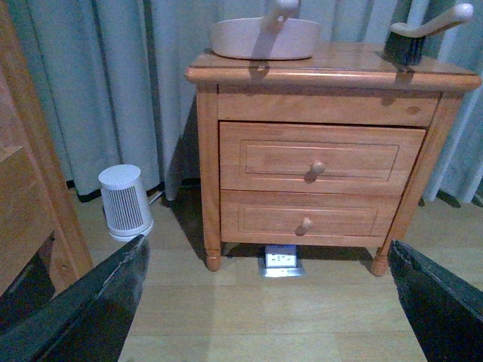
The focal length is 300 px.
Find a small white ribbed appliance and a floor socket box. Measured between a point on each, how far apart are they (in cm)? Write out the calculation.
Small white ribbed appliance: at (125, 202), depth ≈ 77.6 cm
Floor socket box: at (281, 262), depth ≈ 76.5 cm
Offset in the image plane ≈ 42.9 cm
Depth offset = 77.6 − 76.5 = 1.1 cm
Total distance = √(offset in the image plane² + depth offset²) = √(42.9² + 1.1²) = 42.9 cm
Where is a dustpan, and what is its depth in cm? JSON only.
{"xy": [264, 38], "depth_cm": 53.0}
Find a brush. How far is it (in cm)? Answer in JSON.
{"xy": [423, 34], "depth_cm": 50.3}
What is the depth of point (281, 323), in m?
0.66
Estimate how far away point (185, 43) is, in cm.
79.9
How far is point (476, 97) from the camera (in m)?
0.78
